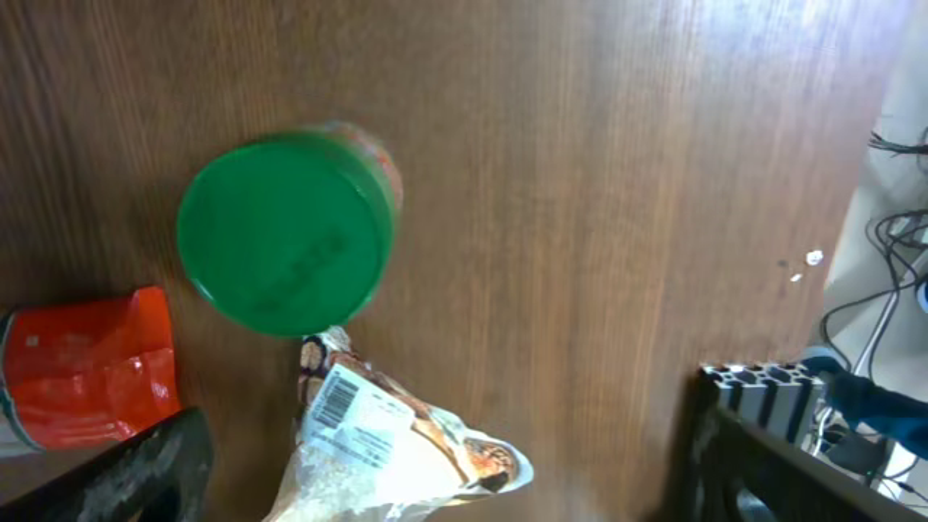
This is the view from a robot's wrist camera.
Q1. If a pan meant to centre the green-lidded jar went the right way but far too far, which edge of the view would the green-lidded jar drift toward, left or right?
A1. right

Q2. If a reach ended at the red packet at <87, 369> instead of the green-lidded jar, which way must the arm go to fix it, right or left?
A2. right

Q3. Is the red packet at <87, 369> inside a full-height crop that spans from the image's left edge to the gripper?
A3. yes

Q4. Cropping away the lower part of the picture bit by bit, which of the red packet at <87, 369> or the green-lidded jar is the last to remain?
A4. the green-lidded jar

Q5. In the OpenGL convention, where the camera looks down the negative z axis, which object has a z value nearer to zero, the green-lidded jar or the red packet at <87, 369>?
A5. the green-lidded jar

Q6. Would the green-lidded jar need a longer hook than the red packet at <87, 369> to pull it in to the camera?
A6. no

